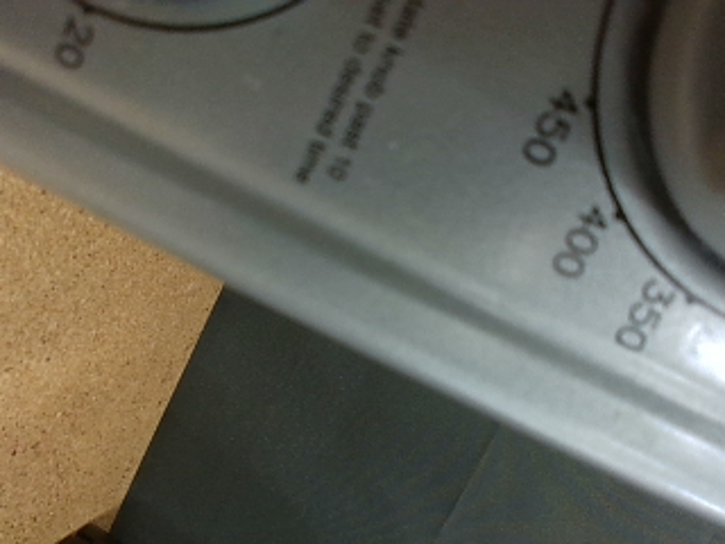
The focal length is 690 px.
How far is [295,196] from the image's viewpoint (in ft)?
0.198

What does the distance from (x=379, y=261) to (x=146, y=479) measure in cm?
46.7

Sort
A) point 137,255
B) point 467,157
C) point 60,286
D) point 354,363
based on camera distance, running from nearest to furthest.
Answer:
1. point 467,157
2. point 60,286
3. point 137,255
4. point 354,363

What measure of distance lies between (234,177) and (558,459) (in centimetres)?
37.3

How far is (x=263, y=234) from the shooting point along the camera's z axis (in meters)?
0.061

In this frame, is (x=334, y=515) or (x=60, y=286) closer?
(x=60, y=286)

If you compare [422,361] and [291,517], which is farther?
[291,517]

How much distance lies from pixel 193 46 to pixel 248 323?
396 millimetres

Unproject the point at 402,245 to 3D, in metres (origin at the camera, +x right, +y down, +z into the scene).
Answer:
(0.003, -0.002, 0.060)

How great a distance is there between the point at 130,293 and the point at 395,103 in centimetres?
31.1

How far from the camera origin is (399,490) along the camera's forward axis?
0.425 meters

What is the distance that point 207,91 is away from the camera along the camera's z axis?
60mm

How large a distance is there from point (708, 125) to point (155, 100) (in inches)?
1.80

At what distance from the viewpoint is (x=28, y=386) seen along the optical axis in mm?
303

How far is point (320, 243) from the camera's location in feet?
0.200

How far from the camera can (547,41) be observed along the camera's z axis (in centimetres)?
5.6

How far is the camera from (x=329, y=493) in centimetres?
43.9

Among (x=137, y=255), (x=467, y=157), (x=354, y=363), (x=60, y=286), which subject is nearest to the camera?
(x=467, y=157)

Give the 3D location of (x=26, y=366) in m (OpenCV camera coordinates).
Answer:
(-0.146, 0.041, 0.293)

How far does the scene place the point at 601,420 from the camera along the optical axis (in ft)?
0.201

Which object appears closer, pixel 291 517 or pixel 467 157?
pixel 467 157

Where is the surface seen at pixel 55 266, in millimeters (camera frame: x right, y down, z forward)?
(-126, -1, 277)
